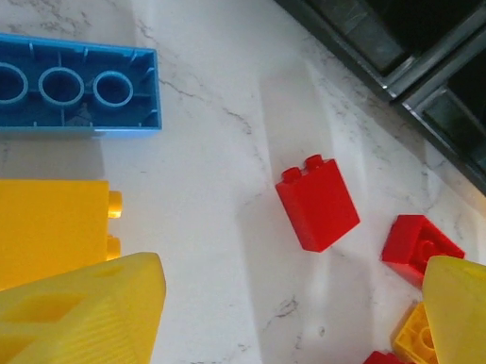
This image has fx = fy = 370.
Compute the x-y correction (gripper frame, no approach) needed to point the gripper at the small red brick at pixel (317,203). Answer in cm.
Right: 1.1 centimeters, down: 3.8 centimeters
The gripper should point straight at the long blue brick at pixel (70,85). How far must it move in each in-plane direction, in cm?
Left: 8.0 centimeters, up: 3.2 centimeters
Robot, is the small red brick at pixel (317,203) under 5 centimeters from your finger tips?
No
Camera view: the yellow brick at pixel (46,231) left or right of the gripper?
Left
